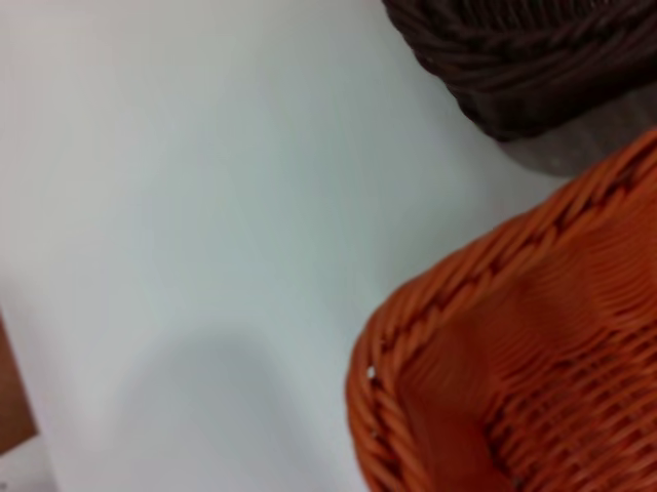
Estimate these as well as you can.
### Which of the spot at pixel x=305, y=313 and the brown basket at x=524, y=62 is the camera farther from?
The farther one is the spot at pixel x=305, y=313.

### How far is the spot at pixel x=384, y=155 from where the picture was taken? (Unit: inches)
I'd estimate 11.1 in.

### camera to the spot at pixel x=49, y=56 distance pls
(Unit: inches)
About 13.0 in from the camera.

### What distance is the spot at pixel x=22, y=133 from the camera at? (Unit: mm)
It's 319 mm away.

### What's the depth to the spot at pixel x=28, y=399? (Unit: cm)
The spot at pixel x=28, y=399 sits about 27.8 cm away.

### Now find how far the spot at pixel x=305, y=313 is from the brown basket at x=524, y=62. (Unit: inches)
About 5.4 in, straight-line.

